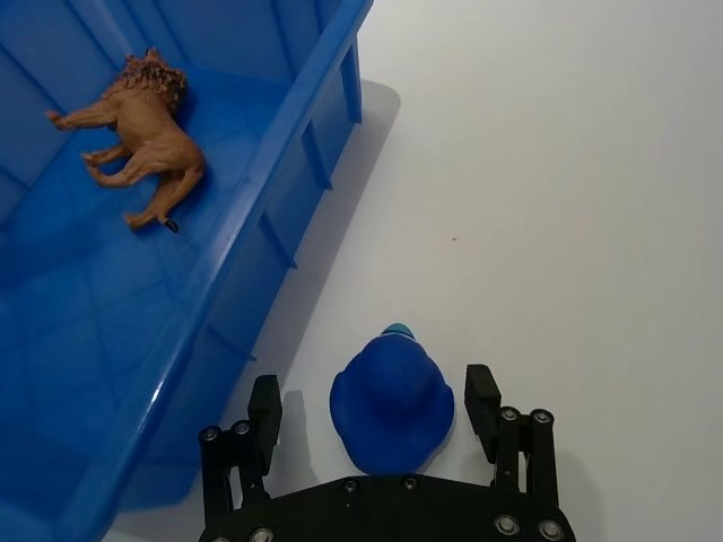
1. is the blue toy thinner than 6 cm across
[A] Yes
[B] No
[A] Yes
